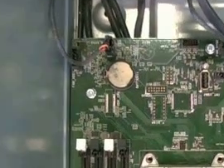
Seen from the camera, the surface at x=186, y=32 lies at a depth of 27.8 cm.
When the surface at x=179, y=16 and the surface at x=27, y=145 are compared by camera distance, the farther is the surface at x=179, y=16.
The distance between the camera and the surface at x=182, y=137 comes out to 25.2 cm.
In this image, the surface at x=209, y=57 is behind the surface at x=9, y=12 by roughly 8.2 cm.
